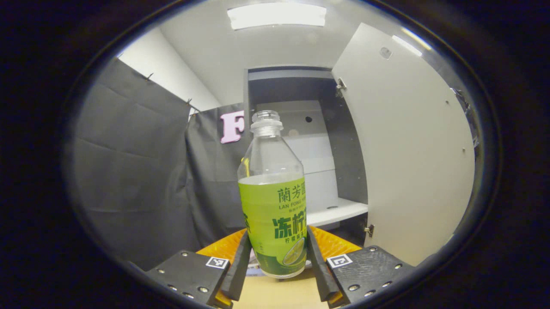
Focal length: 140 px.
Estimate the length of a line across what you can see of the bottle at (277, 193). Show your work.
Physical size: about 5.2 cm
Edge pixels: (241, 198), (305, 190)
Size in pixels = sqrt((305 - 241)^2 + (198 - 190)^2) = 64 px
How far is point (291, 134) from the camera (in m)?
0.665
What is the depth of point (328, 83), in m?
0.477
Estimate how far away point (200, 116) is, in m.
1.089
